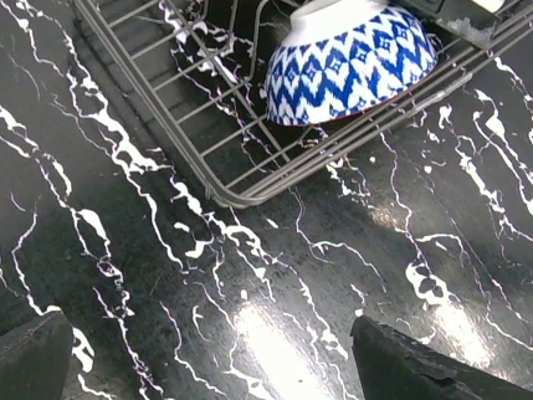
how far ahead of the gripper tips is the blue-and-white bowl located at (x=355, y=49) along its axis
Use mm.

201 mm.

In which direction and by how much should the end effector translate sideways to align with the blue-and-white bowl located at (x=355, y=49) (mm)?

81 mm to the right.

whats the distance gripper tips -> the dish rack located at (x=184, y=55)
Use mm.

303 mm.

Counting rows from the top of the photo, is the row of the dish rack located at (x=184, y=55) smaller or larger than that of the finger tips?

Smaller.

